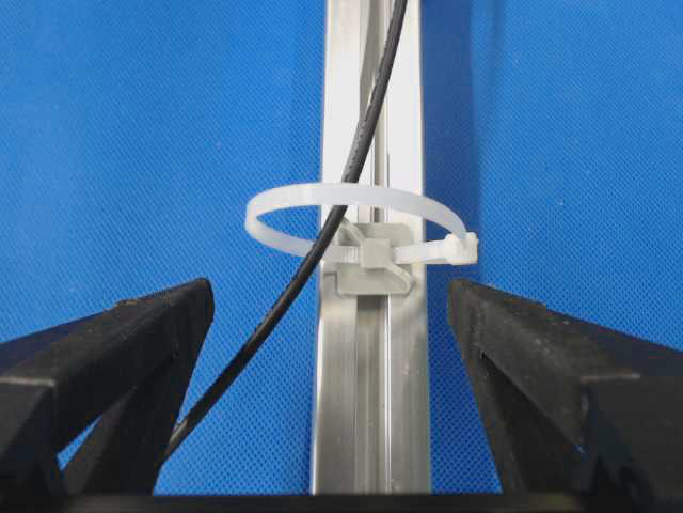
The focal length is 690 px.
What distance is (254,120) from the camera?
23.4 cm

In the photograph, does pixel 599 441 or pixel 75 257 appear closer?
pixel 599 441

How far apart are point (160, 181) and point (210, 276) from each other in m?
0.037

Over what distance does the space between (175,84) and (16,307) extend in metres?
0.090

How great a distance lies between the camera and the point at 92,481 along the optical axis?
0.118m

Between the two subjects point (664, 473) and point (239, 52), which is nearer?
point (664, 473)

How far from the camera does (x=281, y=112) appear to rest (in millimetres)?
236

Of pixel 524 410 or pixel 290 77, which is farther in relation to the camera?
pixel 290 77

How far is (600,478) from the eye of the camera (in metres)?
0.091

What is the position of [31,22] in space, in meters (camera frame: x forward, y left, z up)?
(0.248, 0.109, 0.087)

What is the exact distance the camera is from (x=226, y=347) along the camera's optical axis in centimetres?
20.7

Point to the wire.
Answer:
[321, 251]

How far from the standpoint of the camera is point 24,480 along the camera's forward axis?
8.4 centimetres

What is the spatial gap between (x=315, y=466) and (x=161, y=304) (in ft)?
0.217

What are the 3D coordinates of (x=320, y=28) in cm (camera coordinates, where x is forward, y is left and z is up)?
(24.8, 0.6, 8.5)

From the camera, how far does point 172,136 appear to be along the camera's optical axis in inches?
9.13

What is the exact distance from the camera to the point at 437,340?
0.208 meters

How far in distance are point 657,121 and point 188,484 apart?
0.628 feet
